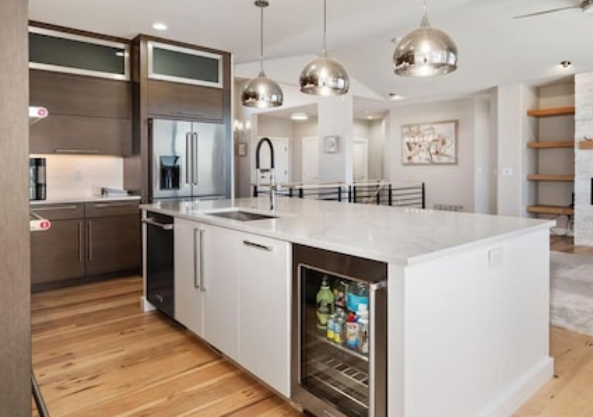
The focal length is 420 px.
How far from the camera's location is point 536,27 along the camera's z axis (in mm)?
5025

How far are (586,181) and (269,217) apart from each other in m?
5.33

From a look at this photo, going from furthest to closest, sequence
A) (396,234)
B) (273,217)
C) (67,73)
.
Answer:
(67,73)
(273,217)
(396,234)

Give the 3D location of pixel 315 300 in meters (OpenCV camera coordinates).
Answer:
(0.09, 0.41, 1.93)

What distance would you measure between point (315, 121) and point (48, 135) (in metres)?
8.17

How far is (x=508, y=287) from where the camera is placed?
188 cm

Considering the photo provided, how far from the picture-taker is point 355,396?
1.76 metres

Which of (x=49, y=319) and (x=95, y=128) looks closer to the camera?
(x=49, y=319)

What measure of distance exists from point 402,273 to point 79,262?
146 inches

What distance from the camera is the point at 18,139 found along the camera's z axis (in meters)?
0.85

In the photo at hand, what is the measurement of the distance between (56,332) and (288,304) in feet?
6.81

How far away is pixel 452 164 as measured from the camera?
28.1ft

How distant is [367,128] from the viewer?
11.9m

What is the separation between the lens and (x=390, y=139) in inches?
382

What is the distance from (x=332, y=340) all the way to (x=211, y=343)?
38.6 inches

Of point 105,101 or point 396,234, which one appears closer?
point 396,234

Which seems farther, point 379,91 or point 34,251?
point 379,91

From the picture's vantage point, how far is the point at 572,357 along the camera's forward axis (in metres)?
2.46

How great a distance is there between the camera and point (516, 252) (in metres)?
1.92

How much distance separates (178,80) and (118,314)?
8.73ft

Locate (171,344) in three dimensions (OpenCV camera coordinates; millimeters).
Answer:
(-794, 871, 2844)

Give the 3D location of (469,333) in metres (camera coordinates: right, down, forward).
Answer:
(0.70, 0.51, 1.70)

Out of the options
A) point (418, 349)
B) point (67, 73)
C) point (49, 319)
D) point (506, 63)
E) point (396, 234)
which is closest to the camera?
point (418, 349)
